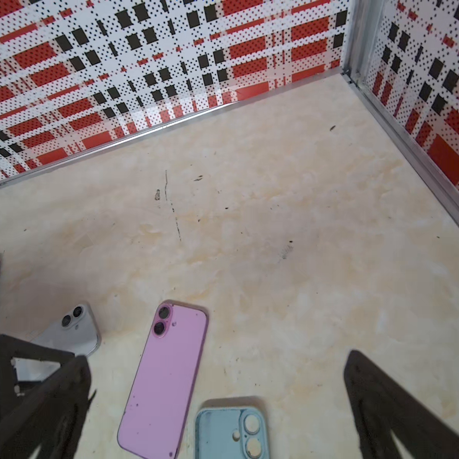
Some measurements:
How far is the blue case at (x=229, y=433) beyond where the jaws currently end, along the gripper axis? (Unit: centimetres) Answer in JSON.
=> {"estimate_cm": 8.1}
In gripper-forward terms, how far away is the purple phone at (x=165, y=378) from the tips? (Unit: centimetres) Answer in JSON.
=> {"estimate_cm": 13.0}
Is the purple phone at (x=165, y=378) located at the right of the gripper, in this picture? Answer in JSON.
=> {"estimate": false}
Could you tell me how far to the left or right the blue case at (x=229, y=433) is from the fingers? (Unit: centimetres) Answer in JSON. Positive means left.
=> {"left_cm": -1.7}
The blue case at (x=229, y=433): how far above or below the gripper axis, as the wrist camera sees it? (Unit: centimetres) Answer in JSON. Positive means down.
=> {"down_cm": 20.5}
